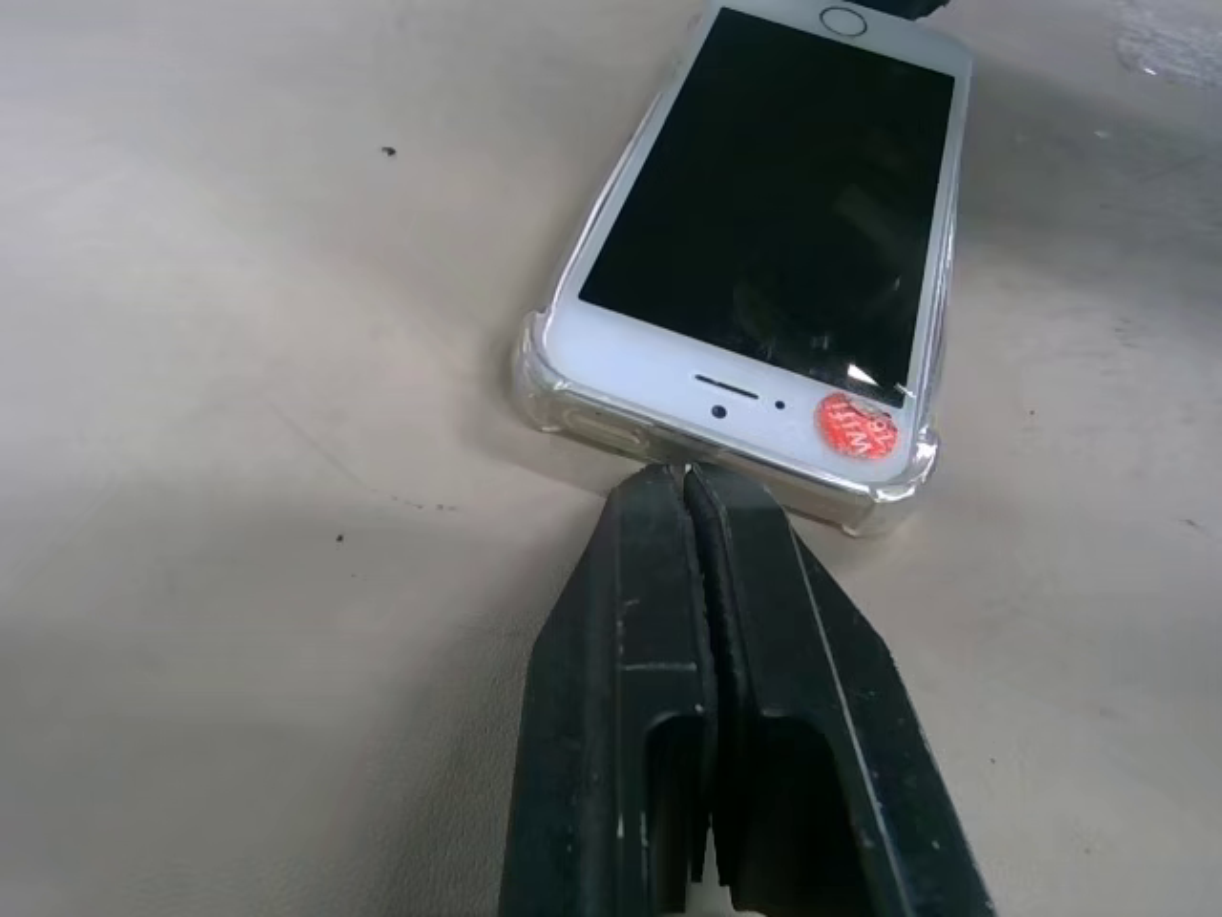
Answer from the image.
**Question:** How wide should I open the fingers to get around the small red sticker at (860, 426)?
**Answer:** Approximately 1.2 centimeters.

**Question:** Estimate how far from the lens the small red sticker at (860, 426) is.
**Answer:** Approximately 10.8 centimeters.

